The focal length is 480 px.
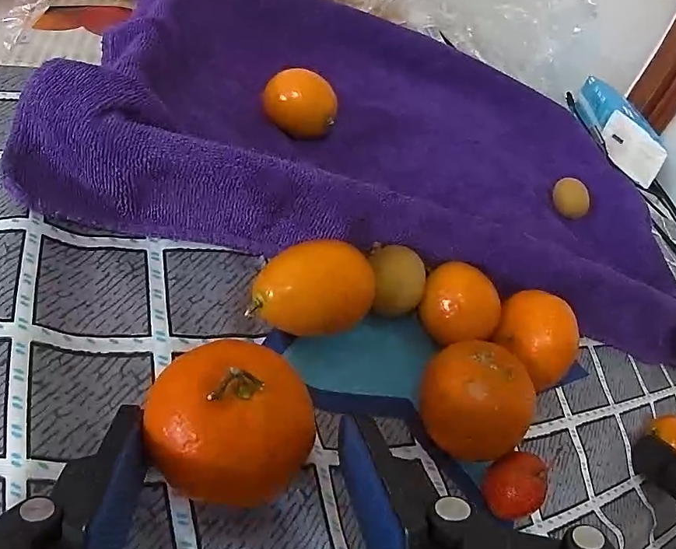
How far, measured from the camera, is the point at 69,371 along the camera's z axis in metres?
0.113

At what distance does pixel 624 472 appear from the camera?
0.185 meters

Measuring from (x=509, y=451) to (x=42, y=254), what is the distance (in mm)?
161

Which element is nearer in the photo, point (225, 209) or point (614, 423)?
point (225, 209)

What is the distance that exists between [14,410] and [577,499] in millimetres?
203

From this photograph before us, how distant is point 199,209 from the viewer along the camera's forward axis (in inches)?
5.98

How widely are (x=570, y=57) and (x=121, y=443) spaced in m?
0.653

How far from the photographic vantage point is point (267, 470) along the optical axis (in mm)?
97

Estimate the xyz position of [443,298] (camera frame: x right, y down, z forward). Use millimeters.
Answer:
(38, 8, 169)

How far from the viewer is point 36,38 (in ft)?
0.685

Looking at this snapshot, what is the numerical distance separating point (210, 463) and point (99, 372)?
0.048 m

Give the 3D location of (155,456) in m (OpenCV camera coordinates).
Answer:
(-0.040, 0.042, 0.097)

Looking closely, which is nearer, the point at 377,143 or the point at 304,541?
the point at 304,541

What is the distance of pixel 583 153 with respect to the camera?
34.2cm

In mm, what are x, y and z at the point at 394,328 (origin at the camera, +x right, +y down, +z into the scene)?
(21, 20, 175)

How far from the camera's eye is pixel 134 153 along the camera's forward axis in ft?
0.427

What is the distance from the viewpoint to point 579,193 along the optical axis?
0.932ft

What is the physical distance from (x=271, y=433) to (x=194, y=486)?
0.021 meters

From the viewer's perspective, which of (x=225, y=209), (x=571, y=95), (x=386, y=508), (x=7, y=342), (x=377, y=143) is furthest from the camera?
(x=571, y=95)

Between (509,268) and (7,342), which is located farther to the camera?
(509,268)

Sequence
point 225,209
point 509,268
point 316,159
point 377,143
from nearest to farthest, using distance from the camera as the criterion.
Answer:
point 225,209, point 509,268, point 316,159, point 377,143

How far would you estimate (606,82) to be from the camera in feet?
1.768
